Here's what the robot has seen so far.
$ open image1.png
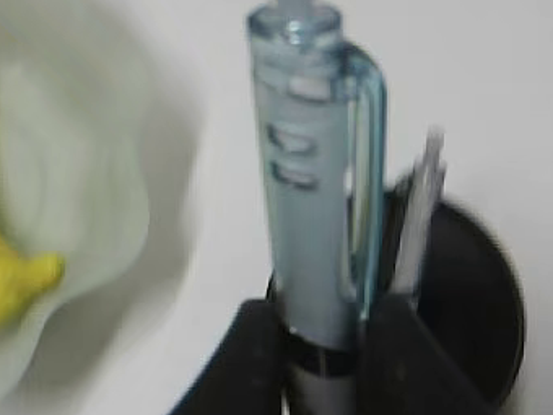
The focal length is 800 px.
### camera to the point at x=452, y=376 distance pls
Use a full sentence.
The point at x=452, y=376 lies at roughly 9.3 centimetres from the camera.

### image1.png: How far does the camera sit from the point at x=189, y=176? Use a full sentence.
Relative to the camera, the point at x=189, y=176 sits at a depth of 36.6 centimetres.

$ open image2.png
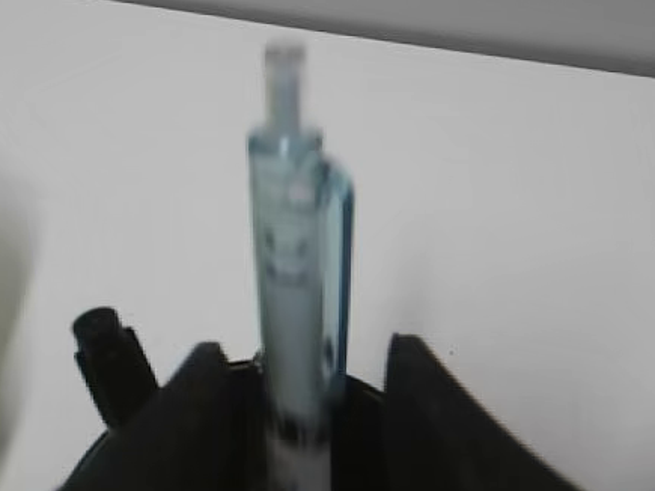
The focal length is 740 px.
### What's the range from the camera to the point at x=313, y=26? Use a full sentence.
The point at x=313, y=26 lies at roughly 31.1 centimetres from the camera.

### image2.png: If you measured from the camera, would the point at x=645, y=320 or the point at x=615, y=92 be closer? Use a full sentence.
Looking at the point at x=645, y=320 and the point at x=615, y=92, what sits nearer the lens is the point at x=645, y=320.

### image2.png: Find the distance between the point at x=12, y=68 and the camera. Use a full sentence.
Looking through the camera, the point at x=12, y=68 is about 29.0 centimetres away.

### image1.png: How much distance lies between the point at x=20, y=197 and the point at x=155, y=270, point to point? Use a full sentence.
The 3D distance between the point at x=20, y=197 and the point at x=155, y=270 comes to 7.7 centimetres.

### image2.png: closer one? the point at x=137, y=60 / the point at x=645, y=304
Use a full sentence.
Depth-wise, of the point at x=137, y=60 and the point at x=645, y=304, the nearer is the point at x=645, y=304.

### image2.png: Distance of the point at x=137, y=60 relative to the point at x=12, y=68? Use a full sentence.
The segment joining the point at x=12, y=68 and the point at x=137, y=60 has a length of 4.8 centimetres.

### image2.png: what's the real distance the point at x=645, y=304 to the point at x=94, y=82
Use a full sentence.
The point at x=94, y=82 lies at a distance from the point at x=645, y=304 of about 22.0 centimetres.

